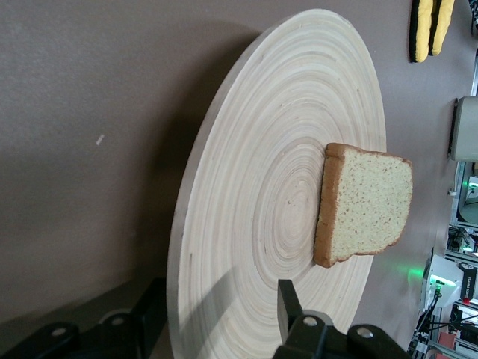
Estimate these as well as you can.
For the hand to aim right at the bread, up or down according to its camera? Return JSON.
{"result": "up"}
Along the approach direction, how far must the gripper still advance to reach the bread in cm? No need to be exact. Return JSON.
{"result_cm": 13}
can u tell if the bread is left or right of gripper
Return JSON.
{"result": "right"}
